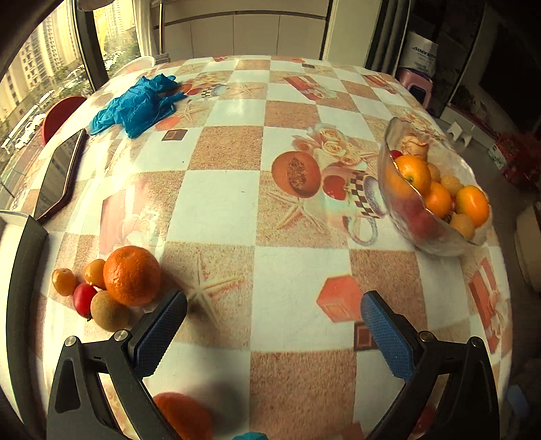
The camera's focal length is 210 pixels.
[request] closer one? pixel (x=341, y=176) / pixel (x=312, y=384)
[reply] pixel (x=312, y=384)
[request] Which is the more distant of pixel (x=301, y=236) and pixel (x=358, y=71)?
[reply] pixel (x=358, y=71)
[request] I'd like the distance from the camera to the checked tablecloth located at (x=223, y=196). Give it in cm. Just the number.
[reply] 15.2
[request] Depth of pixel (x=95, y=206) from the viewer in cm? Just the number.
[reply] 14.1
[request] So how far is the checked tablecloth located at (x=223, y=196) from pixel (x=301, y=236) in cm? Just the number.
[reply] 6.4
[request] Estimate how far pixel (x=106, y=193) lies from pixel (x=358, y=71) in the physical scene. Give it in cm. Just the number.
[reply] 50.2
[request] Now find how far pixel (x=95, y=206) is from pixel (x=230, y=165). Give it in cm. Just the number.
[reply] 13.6
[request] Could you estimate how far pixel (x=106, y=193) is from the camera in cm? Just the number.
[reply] 14.8
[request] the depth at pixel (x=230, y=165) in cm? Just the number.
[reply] 16.7
